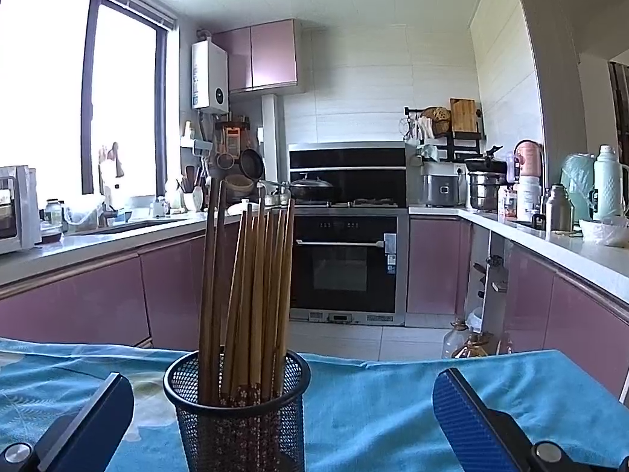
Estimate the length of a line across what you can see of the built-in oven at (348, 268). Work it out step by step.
True span ≈ 77.6 cm
Opposite edges: (346, 322), (352, 208)
Apparent span = √((352 − 346)² + (322 − 208)²) = 114 px
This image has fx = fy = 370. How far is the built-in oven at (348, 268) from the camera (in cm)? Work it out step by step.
Depth = focal length × true span ÷ apparent span = 370 × 77.6 ÷ 114 = 251.9 cm
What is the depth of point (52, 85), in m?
1.417
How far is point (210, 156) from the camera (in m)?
2.653
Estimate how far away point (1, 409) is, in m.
0.302
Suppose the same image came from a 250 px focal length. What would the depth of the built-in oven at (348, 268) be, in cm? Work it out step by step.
Depth = focal length × true span ÷ apparent span = 250 × 77.6 ÷ 114 = 170.2 cm
